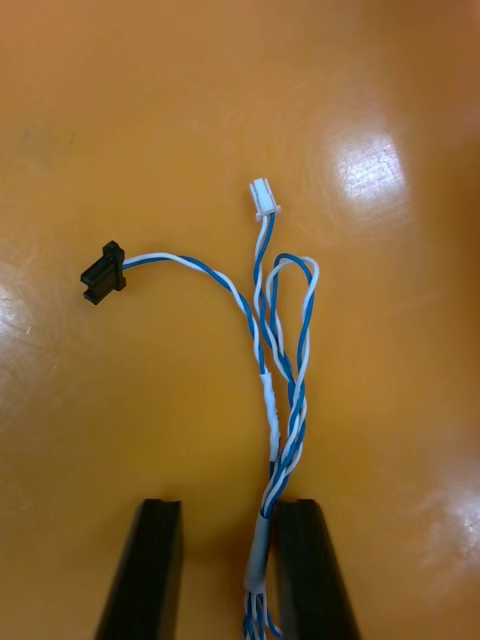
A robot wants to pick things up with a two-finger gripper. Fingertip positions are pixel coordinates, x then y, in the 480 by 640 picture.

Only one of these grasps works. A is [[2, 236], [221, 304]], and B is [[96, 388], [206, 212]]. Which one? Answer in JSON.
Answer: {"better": "A", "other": "misses"}

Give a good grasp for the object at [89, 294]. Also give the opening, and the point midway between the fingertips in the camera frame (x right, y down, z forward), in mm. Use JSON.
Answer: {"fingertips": [[62, 240], [162, 309]], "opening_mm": 29, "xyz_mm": [-28, -11, 95]}

